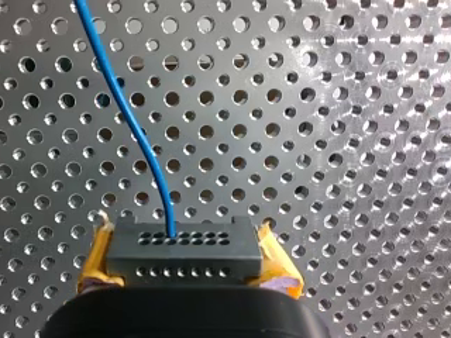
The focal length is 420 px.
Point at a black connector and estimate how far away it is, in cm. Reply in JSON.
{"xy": [185, 261], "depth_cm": 11.1}
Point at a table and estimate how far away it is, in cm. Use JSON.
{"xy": [331, 141], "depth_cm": 26.0}
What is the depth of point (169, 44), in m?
0.24
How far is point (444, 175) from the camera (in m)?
0.27
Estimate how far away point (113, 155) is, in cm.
25.3
